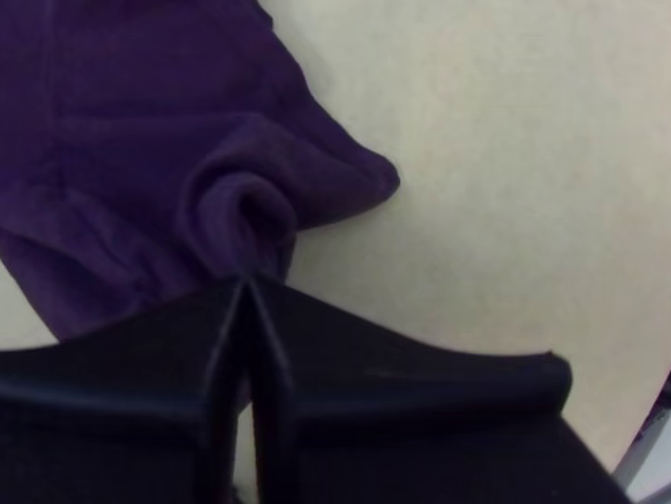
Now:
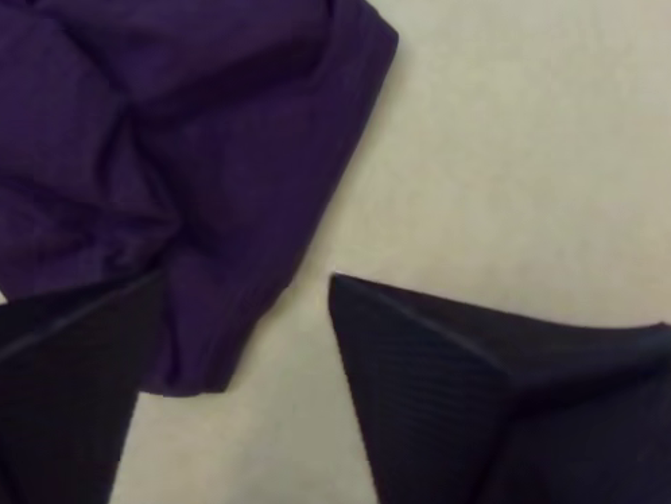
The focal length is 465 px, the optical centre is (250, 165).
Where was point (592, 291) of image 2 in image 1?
[579, 228]
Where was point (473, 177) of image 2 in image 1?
[459, 93]
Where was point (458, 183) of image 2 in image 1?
[443, 98]
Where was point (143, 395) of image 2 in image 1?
hidden
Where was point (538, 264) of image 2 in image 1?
[524, 193]
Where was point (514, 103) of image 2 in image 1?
[505, 21]
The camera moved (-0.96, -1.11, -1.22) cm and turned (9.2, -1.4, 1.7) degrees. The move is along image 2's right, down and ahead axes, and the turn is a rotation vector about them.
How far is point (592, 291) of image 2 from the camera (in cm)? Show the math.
Same point in image 1: (579, 228)
Lens distortion: too large to triangulate
Estimated depth ≈ 20.8 cm
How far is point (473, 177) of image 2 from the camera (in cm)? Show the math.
Same point in image 1: (459, 93)
Lens distortion: too large to triangulate
Estimated depth ≈ 22.7 cm
